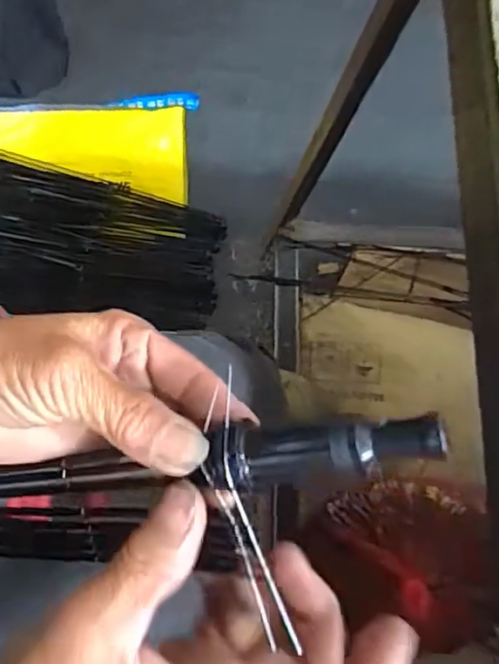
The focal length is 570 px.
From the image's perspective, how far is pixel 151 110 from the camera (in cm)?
109.3

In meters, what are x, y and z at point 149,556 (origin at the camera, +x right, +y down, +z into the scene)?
(-0.034, 0.069, 0.181)

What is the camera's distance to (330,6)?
1265 millimetres

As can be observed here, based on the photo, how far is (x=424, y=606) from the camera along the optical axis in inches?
34.13

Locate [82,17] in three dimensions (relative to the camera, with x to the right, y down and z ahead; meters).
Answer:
(-0.401, -0.739, 1.229)

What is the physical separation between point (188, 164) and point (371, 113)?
1.352 ft

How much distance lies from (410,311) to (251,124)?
47.2 cm

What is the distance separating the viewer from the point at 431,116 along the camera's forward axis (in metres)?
1.213

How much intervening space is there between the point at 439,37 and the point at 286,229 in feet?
1.540

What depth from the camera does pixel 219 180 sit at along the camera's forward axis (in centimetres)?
115.3

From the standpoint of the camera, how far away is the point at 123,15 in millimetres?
1253

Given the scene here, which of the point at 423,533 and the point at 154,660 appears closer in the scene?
the point at 154,660

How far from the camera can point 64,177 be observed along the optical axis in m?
1.065

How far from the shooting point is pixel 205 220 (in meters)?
1.082

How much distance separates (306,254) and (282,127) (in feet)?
0.936

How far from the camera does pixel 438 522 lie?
912 mm

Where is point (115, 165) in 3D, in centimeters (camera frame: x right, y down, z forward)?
(-27.9, -33.7, 108.0)

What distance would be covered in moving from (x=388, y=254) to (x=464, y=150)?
0.668 meters

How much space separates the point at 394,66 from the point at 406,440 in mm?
723
